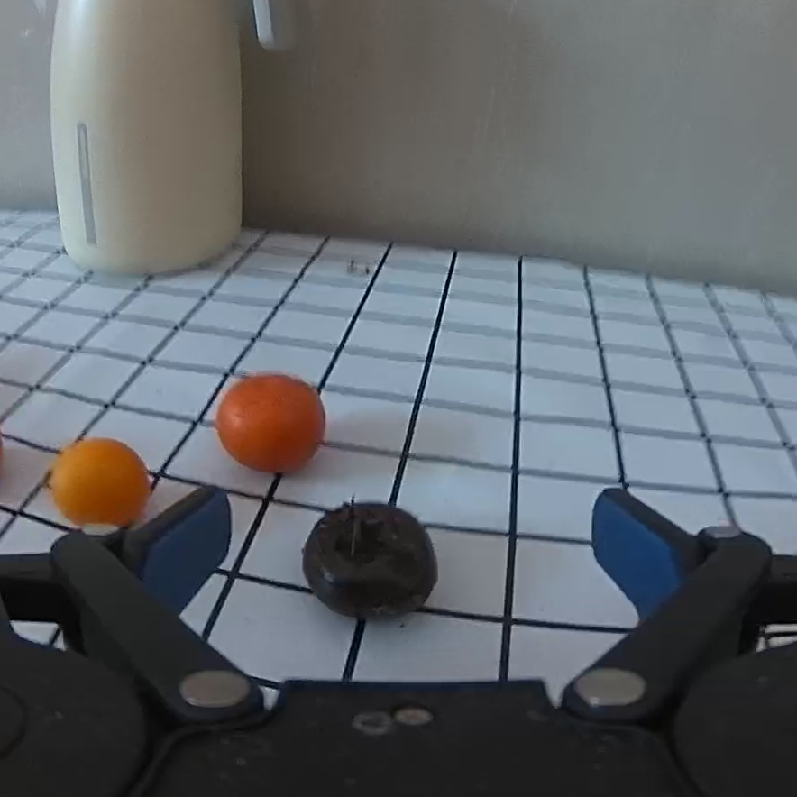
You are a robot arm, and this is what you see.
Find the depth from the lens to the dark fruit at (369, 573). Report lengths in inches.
The depth is 7.9 inches.
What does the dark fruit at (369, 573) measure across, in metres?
Just about 0.044 metres.
